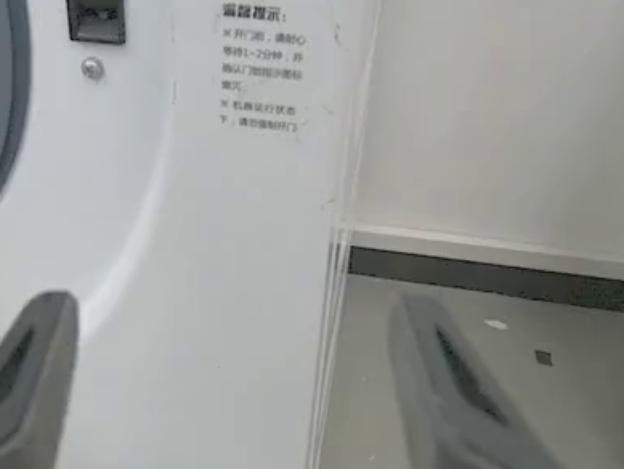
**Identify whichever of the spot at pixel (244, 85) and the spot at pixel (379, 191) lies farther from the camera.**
spot at pixel (379, 191)

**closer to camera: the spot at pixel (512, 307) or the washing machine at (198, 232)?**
washing machine at (198, 232)

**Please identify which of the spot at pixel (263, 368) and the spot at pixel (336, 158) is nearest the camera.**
spot at pixel (336, 158)

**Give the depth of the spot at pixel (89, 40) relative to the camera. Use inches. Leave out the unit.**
12.1

